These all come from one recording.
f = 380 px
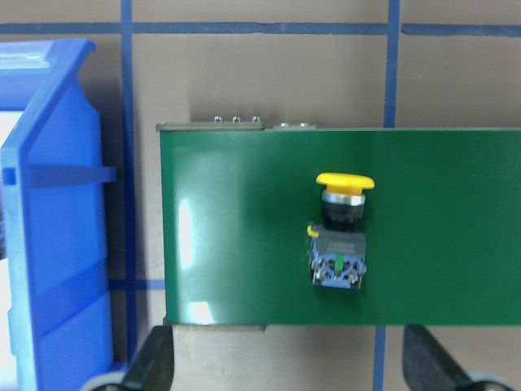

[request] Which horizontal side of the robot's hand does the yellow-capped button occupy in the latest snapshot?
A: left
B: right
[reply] B
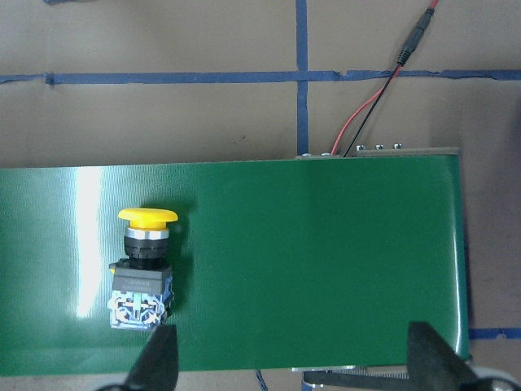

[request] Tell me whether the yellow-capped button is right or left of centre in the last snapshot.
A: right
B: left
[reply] B
